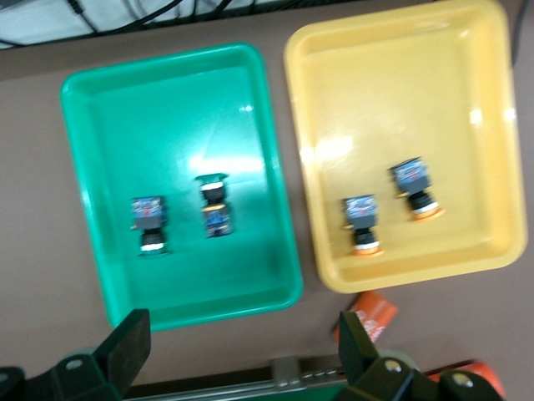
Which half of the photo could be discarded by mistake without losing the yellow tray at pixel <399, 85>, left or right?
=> left
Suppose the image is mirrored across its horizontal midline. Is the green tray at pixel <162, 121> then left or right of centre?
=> left
